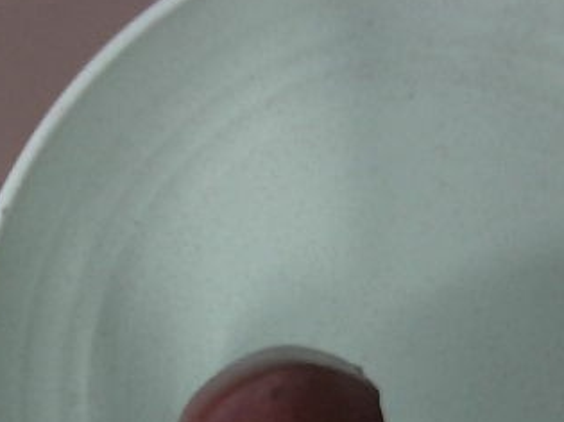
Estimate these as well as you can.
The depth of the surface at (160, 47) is 171 millimetres.
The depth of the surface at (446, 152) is 186 millimetres.
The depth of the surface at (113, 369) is 180 millimetres.
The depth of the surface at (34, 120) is 193 millimetres.
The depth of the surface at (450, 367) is 181 millimetres.
